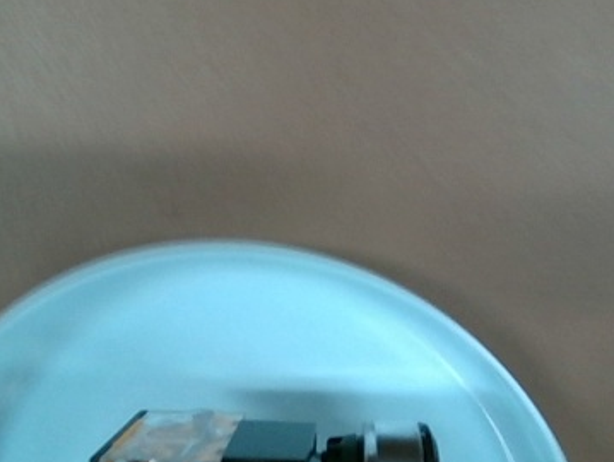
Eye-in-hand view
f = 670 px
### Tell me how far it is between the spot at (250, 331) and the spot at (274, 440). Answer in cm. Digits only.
5.3

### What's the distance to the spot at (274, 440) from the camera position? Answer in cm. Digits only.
13.2

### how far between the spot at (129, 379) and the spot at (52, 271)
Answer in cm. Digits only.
3.7

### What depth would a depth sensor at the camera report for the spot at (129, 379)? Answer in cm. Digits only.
18.7

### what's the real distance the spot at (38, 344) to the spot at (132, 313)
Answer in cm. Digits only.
2.8

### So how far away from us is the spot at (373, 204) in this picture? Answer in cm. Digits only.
17.8

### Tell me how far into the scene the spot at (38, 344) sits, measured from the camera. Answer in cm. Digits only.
18.4

